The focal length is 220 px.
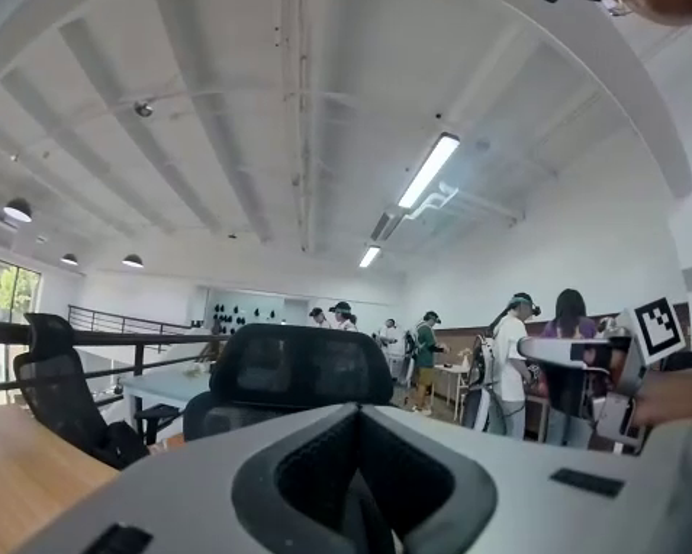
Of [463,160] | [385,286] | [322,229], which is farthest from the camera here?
[385,286]

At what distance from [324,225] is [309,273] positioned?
1.644m

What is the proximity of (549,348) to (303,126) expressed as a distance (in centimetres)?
292.9

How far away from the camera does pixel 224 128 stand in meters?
2.620

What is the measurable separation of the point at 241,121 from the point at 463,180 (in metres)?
3.109

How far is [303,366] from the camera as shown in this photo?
0.426 m

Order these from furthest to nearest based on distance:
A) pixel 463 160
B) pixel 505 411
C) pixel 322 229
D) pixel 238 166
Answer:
1. pixel 322 229
2. pixel 238 166
3. pixel 463 160
4. pixel 505 411

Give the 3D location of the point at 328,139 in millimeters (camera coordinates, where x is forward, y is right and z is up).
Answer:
(2711, -239, 1831)

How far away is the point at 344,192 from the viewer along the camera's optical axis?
12.376 feet

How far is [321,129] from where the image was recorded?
250.0 cm

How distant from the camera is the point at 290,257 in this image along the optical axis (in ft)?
20.381

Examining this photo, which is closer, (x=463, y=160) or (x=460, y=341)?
(x=463, y=160)

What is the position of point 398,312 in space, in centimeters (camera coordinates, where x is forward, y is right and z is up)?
(593.1, 145.5, -98.1)

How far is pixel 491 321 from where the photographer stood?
2.910 metres

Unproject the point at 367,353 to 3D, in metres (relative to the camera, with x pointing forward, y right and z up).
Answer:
(0.449, 0.046, -0.163)

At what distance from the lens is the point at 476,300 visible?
3300 millimetres

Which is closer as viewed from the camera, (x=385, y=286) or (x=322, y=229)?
(x=322, y=229)

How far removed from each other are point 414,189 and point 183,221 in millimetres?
6061

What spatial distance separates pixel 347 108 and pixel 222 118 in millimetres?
1688

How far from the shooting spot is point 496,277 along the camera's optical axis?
9.558ft

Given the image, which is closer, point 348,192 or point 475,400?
point 475,400

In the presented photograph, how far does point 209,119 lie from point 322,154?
1.619 meters

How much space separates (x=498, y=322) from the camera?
1685mm
